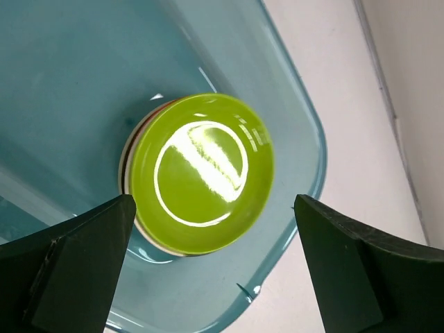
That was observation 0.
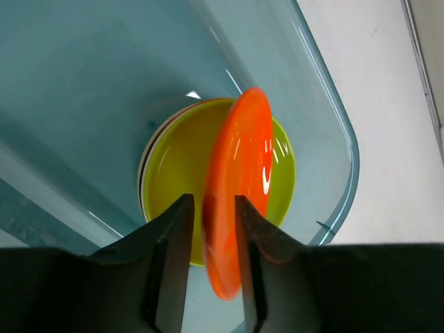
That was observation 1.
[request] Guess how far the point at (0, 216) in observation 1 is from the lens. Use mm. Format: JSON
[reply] {"result_mm": 169}
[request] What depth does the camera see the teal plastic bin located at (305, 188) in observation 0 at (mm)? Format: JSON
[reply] {"result_mm": 410}
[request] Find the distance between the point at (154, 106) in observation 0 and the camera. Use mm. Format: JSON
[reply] {"result_mm": 263}
